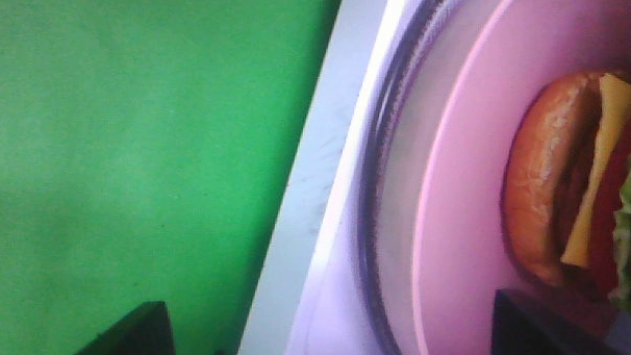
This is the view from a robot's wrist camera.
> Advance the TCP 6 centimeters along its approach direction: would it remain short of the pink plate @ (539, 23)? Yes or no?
yes
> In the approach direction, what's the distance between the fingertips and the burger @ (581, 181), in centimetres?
about 9.8 centimeters
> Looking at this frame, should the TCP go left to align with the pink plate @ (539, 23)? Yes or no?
no
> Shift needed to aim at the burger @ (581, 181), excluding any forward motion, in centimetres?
right 10.6 centimeters / up 0.2 centimeters
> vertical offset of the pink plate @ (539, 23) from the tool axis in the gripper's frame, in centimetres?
up 6.1 centimeters
